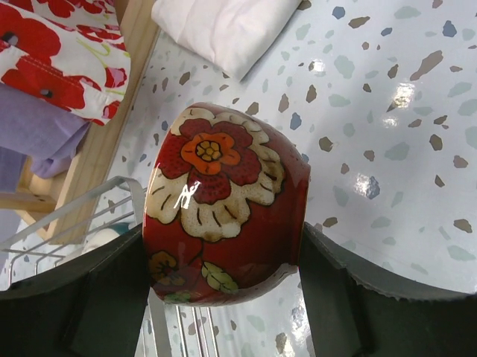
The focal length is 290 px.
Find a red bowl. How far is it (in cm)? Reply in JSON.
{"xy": [226, 201], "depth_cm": 11.5}
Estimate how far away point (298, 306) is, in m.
0.270
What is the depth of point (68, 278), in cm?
7.7
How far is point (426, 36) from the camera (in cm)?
25.2
